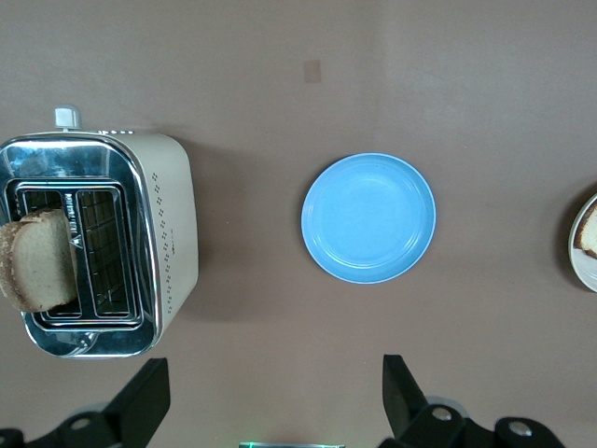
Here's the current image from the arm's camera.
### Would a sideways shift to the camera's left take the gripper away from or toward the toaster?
toward

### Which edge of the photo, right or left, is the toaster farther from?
right

